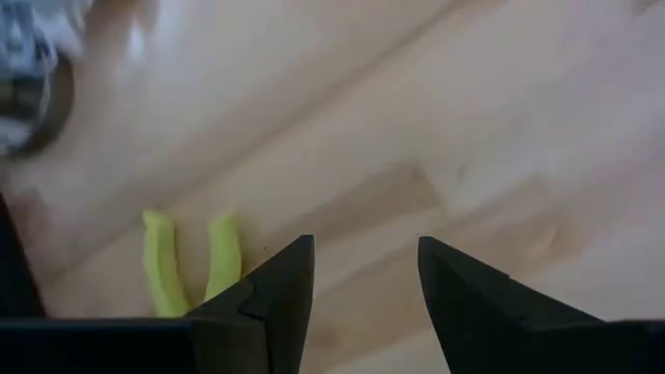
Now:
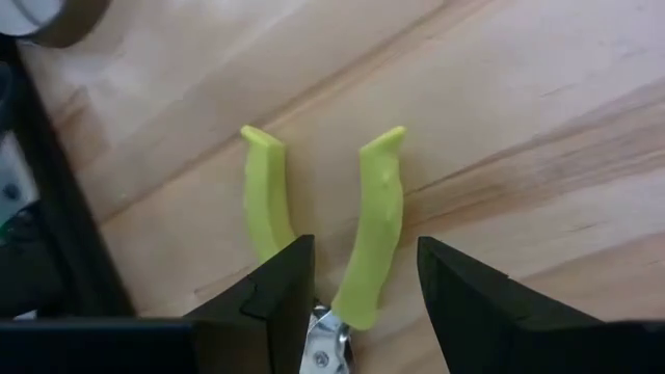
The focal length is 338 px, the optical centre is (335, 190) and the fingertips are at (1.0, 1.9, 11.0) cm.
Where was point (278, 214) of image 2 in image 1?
[168, 272]
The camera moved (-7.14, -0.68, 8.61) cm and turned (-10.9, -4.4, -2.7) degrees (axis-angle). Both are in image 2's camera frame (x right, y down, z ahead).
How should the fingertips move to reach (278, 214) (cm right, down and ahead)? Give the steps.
Match in image 1: (168, 272)
Lens distortion: small
Without the rotation = (168, 272) rotated by (10.9, 4.4, 2.7) degrees = (201, 198)
Disparity in x = 201 − 278 = -77 px
Pixels from centre = 201 − 335 = -134 px
Depth = (focal length × move right − pixels from centre × move ahead) / disparity = (338 × (-7.14) − (-134) × 8.61) / (-77) = (-2413.32 − (-1153.74)) / (-77) = -1259.58 / (-77) = 16.4 cm
Right of the camera = (x − centre x) × depth / focal length = (278 − 335) × 16.4 / 338 = -2.8 cm
Down from the camera = (y − centre y) × depth / focal length = (214 − 190) × 16.4 / 338 = 1.2 cm
Offset = (right, down, depth) − fingertips = (-2.8, 1.2, 16.4) − (1.0, 1.9, 11.0) = (-3.8, -0.7, 5.4) cm
Between the fingers? no
